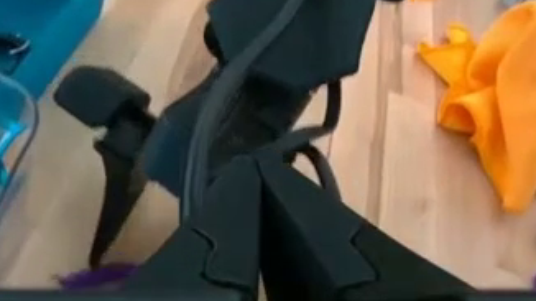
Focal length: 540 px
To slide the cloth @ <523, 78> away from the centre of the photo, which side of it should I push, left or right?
left

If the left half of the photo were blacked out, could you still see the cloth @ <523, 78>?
yes

